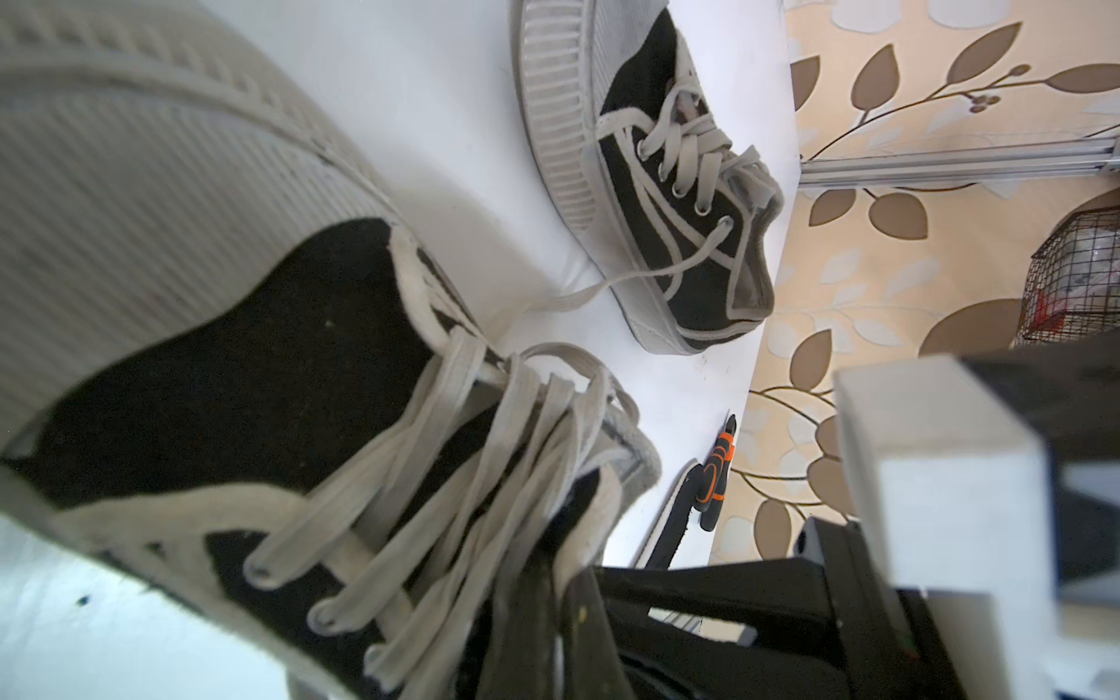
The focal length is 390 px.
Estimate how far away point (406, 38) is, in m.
0.126
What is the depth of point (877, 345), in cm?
64.0
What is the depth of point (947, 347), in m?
0.592
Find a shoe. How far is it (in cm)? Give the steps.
Location: (667, 205)
Endpoints: (560, 213), (712, 119)
Span in the image = sqrt((712 - 560)^2 + (213 - 119)^2) = 179 px
Physical span ≈ 8.7 cm
Depth = focal length * physical span / span in the image = 390 * 8.7 / 179 = 19.0 cm
